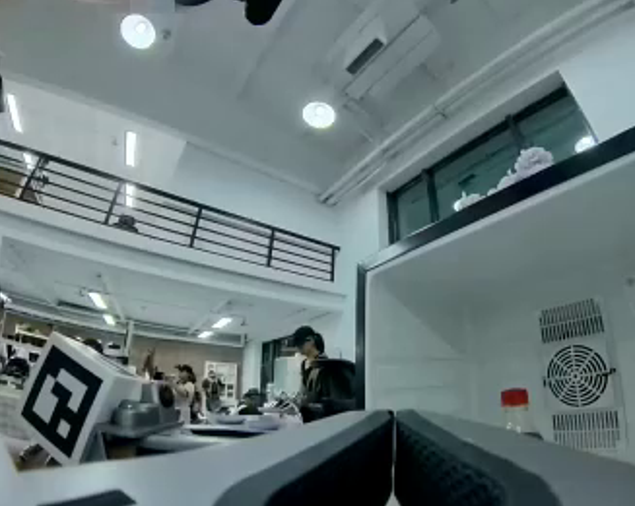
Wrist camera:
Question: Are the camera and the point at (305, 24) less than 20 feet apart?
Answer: Yes

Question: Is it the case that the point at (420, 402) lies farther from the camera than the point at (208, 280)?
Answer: No

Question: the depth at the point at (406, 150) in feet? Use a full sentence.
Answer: The estimated depth of the point at (406, 150) from the camera is 14.3 feet.

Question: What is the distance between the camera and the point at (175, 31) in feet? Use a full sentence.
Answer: Relative to the camera, the point at (175, 31) sits at a depth of 10.6 feet.

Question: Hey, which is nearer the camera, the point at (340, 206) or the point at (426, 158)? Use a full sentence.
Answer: For the point at (340, 206) versus the point at (426, 158), closer to the camera is the point at (426, 158).

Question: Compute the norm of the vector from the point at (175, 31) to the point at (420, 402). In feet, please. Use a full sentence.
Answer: A string stretched from the point at (175, 31) to the point at (420, 402) would measure 15.1 feet.

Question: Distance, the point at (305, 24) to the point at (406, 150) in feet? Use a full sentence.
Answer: As the crow flies, the point at (305, 24) to the point at (406, 150) is 7.6 feet.

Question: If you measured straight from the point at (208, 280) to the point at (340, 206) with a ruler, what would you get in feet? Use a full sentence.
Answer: A string stretched from the point at (208, 280) to the point at (340, 206) would measure 9.3 feet.

